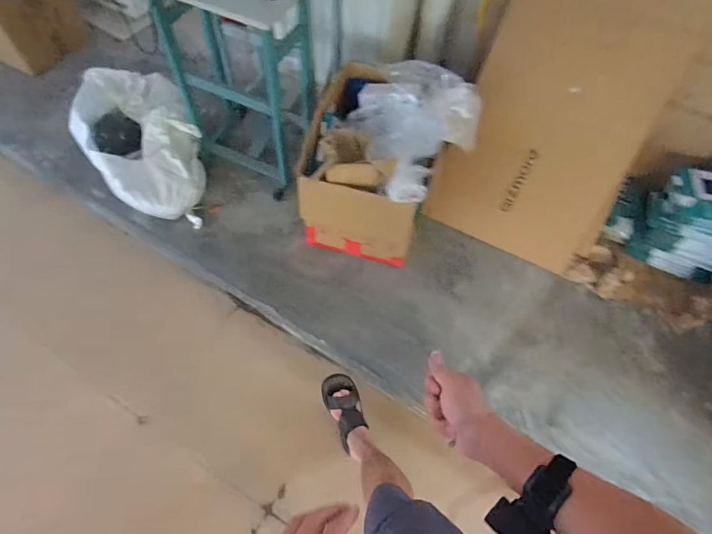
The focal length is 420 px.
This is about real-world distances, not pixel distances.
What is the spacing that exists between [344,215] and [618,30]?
1.10 meters

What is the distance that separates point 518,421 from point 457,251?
614 millimetres

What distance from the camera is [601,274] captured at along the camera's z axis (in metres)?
1.55

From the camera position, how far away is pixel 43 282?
1.81 m

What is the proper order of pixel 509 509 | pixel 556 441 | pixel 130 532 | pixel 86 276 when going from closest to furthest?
pixel 509 509, pixel 556 441, pixel 130 532, pixel 86 276

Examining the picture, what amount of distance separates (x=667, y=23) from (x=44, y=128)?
2683 millimetres

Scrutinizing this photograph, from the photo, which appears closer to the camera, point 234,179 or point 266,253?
point 266,253

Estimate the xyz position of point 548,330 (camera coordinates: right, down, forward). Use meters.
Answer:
(0.669, 0.221, 1.443)

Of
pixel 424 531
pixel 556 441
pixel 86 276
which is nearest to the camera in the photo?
pixel 424 531

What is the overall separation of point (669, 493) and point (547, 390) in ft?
1.34

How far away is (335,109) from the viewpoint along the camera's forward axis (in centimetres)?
157.3

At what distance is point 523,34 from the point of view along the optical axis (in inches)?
56.53

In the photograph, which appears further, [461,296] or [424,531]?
[461,296]

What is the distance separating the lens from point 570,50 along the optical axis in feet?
4.67

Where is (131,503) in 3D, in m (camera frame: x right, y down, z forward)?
(-0.916, 0.966, 1.700)

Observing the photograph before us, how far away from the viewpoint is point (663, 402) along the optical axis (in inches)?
54.87

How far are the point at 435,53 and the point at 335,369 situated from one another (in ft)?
4.50

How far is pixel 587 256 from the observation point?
61.32 inches

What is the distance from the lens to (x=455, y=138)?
4.719 feet

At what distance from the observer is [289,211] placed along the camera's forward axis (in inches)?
64.79

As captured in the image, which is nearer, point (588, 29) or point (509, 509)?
point (509, 509)

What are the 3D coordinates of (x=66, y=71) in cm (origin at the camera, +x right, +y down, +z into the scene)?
(-143.6, -96.9, 206.3)

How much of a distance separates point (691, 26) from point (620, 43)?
18.6 cm
